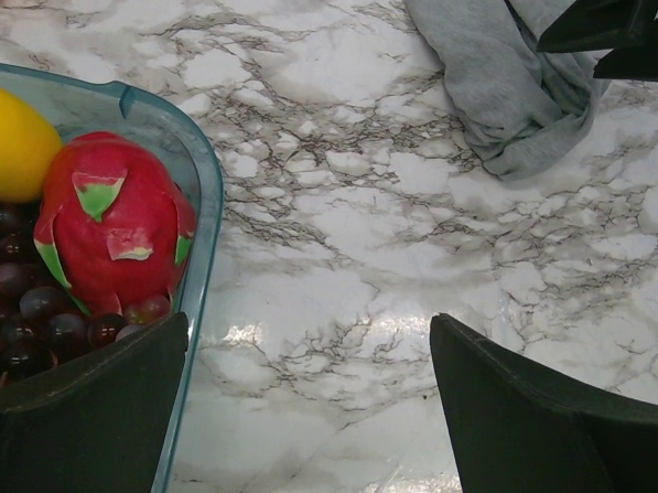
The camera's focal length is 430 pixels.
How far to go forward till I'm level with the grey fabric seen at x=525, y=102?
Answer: Looks like 0.253m.
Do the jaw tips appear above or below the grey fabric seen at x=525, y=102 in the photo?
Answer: In the photo, the jaw tips are below the grey fabric seen at x=525, y=102.
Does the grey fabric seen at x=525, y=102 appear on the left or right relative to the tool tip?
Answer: Right, as far as I can tell.
